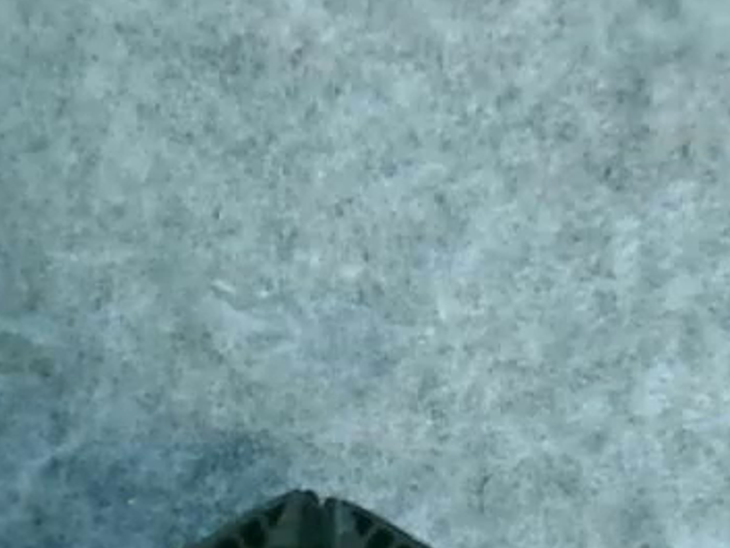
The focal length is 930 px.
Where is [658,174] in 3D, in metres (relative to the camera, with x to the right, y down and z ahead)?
(0.048, -0.016, 0.153)

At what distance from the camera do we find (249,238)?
15.2cm

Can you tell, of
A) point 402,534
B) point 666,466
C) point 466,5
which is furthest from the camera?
point 466,5

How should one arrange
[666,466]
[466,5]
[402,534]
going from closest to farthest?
[402,534], [666,466], [466,5]

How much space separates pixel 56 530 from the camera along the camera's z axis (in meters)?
0.139

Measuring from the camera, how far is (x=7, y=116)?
0.158 metres

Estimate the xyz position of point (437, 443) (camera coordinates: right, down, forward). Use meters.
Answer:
(0.011, 0.026, 0.142)

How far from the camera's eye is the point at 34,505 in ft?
0.460

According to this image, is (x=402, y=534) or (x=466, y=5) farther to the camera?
(x=466, y=5)

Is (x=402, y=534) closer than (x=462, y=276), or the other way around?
(x=402, y=534)

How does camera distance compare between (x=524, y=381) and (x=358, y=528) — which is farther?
(x=524, y=381)

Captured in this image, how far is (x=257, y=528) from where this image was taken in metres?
0.117

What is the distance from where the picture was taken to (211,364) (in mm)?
146

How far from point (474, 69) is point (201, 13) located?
47 mm

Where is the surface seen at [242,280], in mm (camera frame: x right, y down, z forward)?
(-20, 1, 150)

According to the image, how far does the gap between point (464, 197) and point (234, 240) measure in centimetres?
3.8

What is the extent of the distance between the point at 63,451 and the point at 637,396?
89 millimetres

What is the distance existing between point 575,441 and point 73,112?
0.098 meters

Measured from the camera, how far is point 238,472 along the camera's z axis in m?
0.141

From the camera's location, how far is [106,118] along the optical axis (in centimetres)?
15.8

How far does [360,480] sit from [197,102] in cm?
6.8

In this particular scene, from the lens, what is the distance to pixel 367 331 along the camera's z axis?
0.147m

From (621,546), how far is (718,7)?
92 millimetres
